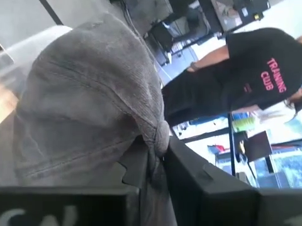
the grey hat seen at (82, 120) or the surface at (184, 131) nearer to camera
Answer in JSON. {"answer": "grey hat seen at (82, 120)"}
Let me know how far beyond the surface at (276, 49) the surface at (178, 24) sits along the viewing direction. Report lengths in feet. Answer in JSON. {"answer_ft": 6.3}
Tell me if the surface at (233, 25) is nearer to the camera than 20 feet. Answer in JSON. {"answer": true}
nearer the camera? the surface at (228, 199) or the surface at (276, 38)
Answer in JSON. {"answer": "surface at (228, 199)"}
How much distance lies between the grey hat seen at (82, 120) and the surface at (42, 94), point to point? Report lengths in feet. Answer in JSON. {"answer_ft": 0.1}
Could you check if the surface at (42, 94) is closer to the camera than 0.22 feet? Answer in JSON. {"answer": false}
